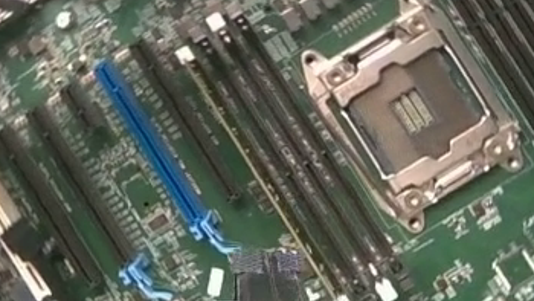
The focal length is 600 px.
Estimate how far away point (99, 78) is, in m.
0.293
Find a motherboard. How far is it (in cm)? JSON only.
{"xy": [324, 60], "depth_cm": 29.5}
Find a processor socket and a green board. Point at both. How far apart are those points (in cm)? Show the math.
Processor socket: pixel (405, 98), depth ~ 29.4 cm
Green board: pixel (504, 262), depth ~ 29.3 cm
Gap across the image ~ 9.4 cm
Depth gap = 29.4 - 29.3 = 0.1 cm
Total distance = sqrt(gap across the image**2 + depth gap**2) = sqrt(9.4**2 + 0.1**2) = 9.4 cm
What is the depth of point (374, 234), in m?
0.290
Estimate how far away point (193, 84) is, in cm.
30.0
